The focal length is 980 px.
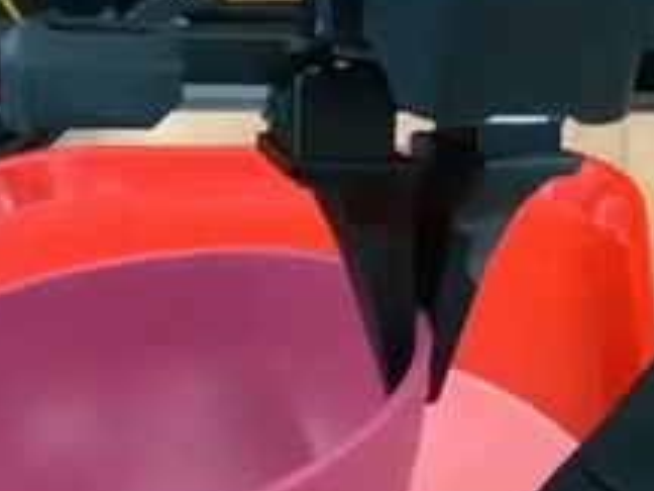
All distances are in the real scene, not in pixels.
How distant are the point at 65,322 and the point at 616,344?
20.4 centimetres

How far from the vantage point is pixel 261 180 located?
0.54 meters

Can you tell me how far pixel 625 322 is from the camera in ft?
1.27

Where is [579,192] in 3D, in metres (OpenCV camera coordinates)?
(0.125, -0.026, 0.478)

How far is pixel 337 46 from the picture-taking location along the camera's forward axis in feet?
0.74

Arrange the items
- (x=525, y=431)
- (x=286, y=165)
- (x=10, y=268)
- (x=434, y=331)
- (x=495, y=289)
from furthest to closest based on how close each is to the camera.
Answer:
1. (x=10, y=268)
2. (x=495, y=289)
3. (x=525, y=431)
4. (x=434, y=331)
5. (x=286, y=165)

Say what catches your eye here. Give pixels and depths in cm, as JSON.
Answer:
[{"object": "magenta bowl", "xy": [71, 428], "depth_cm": 30.4}]

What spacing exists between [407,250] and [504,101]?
0.243 ft

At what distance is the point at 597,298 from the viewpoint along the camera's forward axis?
1.389 feet

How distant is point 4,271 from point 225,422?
23.8cm

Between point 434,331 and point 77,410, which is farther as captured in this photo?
point 77,410

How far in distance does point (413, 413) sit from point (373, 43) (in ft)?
0.29

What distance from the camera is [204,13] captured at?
0.76 metres

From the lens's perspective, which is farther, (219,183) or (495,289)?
(219,183)

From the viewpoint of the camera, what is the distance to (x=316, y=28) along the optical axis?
232 millimetres

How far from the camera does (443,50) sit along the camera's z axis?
17.6cm

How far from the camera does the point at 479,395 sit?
1.136ft

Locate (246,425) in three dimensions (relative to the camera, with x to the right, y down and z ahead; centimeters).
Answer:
(-2.1, 5.3, 30.6)
